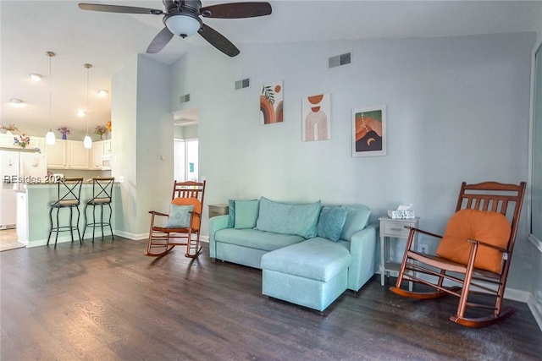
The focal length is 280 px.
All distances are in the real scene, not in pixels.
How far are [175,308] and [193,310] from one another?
0.56ft

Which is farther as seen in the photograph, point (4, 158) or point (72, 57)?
point (4, 158)

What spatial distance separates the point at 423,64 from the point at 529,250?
2.05m

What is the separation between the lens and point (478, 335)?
6.51ft

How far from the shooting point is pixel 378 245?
315 centimetres

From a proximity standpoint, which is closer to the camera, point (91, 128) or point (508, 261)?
point (508, 261)

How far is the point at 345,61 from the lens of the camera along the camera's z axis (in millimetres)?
3473

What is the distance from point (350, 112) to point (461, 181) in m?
1.42

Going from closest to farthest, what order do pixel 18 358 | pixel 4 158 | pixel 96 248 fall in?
1. pixel 18 358
2. pixel 96 248
3. pixel 4 158

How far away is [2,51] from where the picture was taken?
4.34 meters

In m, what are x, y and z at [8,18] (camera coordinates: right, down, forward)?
(-3.42, -2.12, 3.67)

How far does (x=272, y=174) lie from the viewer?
4.16 meters

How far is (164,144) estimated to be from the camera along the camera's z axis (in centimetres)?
559

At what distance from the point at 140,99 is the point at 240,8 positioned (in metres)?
3.51

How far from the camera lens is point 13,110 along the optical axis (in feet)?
21.2

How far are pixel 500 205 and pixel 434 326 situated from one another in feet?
4.77

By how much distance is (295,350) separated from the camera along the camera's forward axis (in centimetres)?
180

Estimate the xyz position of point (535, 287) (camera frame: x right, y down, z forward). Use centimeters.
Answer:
(222, 90, 236)

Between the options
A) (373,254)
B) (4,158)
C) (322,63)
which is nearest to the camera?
(373,254)

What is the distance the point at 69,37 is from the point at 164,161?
2408 mm

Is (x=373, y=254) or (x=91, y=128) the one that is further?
(x=91, y=128)

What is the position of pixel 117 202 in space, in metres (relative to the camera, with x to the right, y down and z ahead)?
(-2.99, 0.43, 5.47)

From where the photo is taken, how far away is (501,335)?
6.54ft
